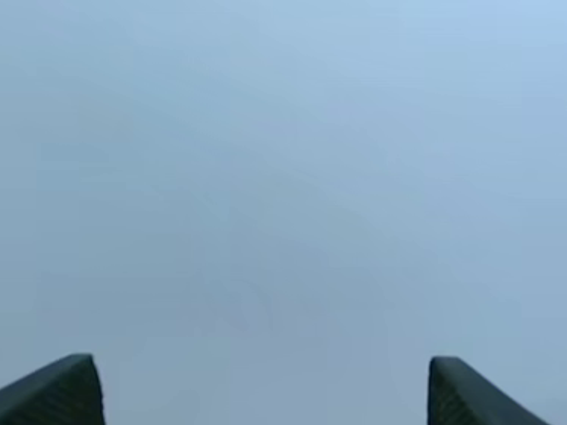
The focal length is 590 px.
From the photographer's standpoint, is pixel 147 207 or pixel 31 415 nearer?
pixel 31 415

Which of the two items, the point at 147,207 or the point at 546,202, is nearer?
the point at 546,202

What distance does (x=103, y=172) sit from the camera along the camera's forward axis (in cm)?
30.1

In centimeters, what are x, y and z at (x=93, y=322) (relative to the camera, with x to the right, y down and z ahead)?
(-9.9, 5.8, 31.7)

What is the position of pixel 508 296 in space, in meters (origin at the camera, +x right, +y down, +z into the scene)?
(0.112, 0.042, 0.282)

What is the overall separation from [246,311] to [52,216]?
4.34 inches

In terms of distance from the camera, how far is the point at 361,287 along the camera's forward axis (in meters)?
0.292

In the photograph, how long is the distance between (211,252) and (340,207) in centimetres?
6.9

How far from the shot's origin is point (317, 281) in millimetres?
295

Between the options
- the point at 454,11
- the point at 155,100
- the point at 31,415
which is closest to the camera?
the point at 31,415

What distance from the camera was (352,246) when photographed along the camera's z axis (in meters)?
0.289

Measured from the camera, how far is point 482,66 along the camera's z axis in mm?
268

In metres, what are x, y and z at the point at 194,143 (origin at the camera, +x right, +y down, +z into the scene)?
(-0.043, -0.034, 0.292)

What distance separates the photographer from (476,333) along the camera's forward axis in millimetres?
288

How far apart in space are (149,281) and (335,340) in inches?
3.95

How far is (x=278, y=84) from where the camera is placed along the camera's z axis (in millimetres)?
283

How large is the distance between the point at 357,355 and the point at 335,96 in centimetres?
13.1

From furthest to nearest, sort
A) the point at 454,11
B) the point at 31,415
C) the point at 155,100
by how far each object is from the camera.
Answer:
1. the point at 155,100
2. the point at 454,11
3. the point at 31,415

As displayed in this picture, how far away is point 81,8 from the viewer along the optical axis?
0.964 feet

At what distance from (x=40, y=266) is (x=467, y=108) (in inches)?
9.07

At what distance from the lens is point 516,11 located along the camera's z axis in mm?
263

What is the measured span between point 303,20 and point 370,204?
93 mm

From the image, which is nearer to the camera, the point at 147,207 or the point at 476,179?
the point at 476,179
